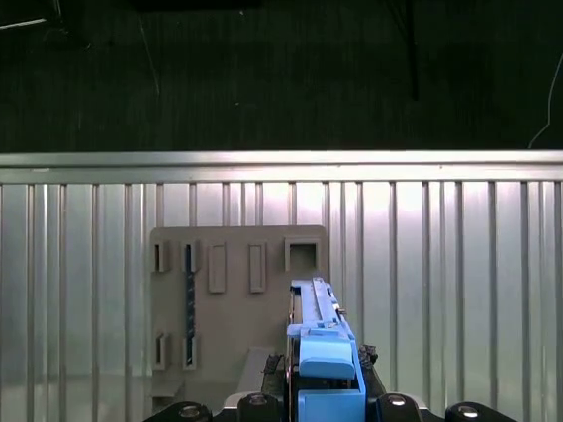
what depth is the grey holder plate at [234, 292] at Close to 45.6 cm.
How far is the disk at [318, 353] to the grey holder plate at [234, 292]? About 34.3 cm, straight-line.
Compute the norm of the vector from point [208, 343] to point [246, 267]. It's about 10.0 cm.
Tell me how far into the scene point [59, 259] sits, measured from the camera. Roughly 47.8 cm from the viewpoint.
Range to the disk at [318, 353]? Close to 12.3 cm.
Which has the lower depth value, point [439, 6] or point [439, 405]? Pretty sure it's point [439, 405].
